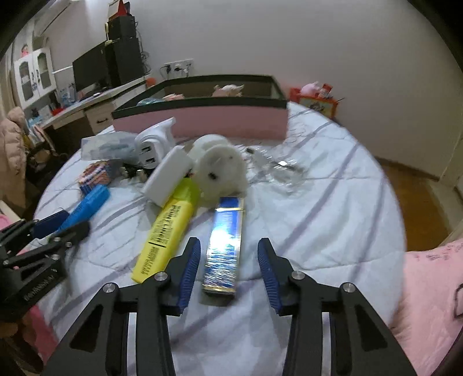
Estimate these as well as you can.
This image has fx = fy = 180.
<question>How much is the width of the blue box at pixel (224, 246)? A rough figure will do.</question>
<answer>My estimate is 2cm.</answer>
<question>In this picture, how far from the camera is the yellow highlighter at pixel (166, 231)? A rough figure will do.</question>
<answer>Estimated at 13cm.</answer>
